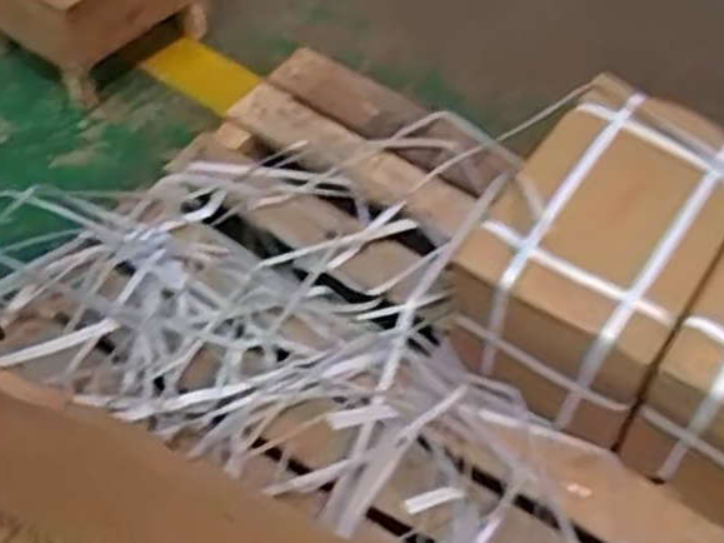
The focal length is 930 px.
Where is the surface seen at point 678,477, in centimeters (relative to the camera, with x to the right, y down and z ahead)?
(32.9, 21.4, 94.9)

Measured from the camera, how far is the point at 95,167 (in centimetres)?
130.1

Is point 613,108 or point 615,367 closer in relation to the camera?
point 615,367

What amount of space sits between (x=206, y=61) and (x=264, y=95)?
9.26 inches

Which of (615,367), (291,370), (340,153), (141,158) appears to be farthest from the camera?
(141,158)

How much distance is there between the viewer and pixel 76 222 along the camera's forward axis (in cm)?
109.4

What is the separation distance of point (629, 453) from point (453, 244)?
0.307 m

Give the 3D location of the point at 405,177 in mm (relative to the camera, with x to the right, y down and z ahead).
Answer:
(56, -120, 1177)

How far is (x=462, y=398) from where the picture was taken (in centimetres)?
97.7

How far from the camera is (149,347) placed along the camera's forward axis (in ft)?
3.254

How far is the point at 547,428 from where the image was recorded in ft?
3.208

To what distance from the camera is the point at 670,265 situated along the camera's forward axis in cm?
100.7

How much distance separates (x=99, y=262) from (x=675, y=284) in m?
0.648

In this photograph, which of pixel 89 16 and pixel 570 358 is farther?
pixel 89 16

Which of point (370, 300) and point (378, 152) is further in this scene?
point (378, 152)

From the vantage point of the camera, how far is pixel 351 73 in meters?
1.288

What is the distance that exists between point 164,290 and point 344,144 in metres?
0.312

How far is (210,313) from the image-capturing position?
1043 millimetres

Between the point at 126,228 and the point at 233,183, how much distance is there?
5.28 inches

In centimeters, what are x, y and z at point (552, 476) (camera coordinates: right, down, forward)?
(19.4, 20.9, 94.0)

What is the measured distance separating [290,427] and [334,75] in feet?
1.808

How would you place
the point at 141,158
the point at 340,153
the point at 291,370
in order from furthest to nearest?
1. the point at 141,158
2. the point at 340,153
3. the point at 291,370

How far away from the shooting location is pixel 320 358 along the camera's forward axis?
0.988 m
